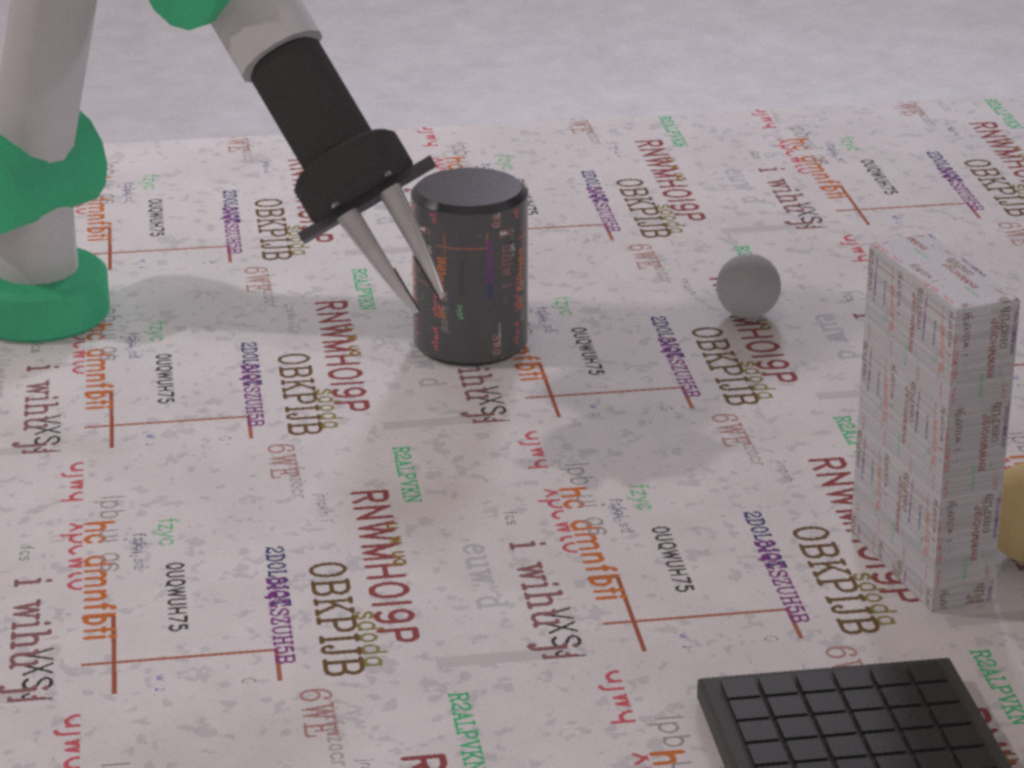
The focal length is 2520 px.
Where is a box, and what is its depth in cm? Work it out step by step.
Position in the image: (933, 419)
Opposite edges: (923, 603), (946, 245)
Span in the image = √((946 − 923)² + (603 − 245)²) = 359 px
Physical span ≈ 19.0 cm
Distance = focal length × physical span / span in the image = 2520 × 19.0 / 359 = 133.4 cm
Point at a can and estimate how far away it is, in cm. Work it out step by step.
Position in the image: (472, 266)
Opposite edges: (469, 167), (469, 365)
Span in the image = 365 − 167 = 198 px
Physical span ≈ 12.7 cm
Distance = focal length × physical span / span in the image = 2520 × 12.7 / 198 = 161.6 cm
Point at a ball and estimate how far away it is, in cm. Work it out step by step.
Position in the image: (748, 285)
Opposite edges: (716, 286), (780, 286)
Span in the image = 780 − 716 = 64 px
Physical span ≈ 4.2 cm
Distance = focal length × physical span / span in the image = 2520 × 4.2 / 64 = 165.4 cm
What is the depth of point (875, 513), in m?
1.376
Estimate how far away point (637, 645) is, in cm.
130.3
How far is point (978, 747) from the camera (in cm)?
119.3
